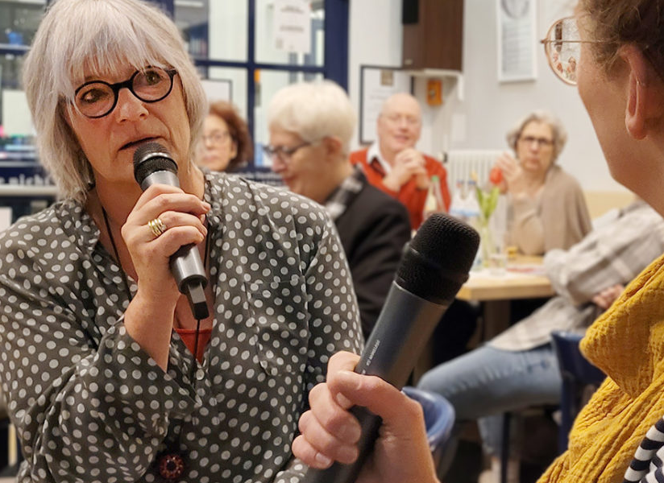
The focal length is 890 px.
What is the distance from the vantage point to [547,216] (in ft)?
14.0

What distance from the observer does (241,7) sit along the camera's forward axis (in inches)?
235

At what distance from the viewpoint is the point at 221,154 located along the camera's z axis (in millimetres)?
3718

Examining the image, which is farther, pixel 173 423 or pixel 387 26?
pixel 387 26

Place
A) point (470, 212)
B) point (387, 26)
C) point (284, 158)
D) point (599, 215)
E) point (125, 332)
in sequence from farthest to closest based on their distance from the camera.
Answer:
point (387, 26) > point (599, 215) > point (470, 212) > point (284, 158) > point (125, 332)

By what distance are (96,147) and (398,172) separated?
10.4 feet

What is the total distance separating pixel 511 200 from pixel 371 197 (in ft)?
5.88

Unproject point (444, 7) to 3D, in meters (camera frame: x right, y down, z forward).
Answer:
(0.83, -1.74, 6.56)

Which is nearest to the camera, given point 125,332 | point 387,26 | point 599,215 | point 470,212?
point 125,332

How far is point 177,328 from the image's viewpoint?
127cm

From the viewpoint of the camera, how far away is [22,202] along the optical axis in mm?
5355

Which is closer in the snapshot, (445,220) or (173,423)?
(445,220)

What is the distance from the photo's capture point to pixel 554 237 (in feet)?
13.7

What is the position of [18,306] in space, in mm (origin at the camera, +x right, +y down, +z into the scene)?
(-421, 87, 1205)

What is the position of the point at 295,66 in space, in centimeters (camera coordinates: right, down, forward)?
(-25, -122, 617)

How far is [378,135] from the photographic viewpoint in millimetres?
5354

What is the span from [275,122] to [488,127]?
395 cm

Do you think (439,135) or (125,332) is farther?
(439,135)

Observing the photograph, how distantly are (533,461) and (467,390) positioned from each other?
70 cm

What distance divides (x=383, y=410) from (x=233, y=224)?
598 mm

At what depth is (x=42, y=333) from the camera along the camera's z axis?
1.19 metres

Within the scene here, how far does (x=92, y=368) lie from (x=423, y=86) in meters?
6.05

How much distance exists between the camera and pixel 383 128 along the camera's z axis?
5162 mm
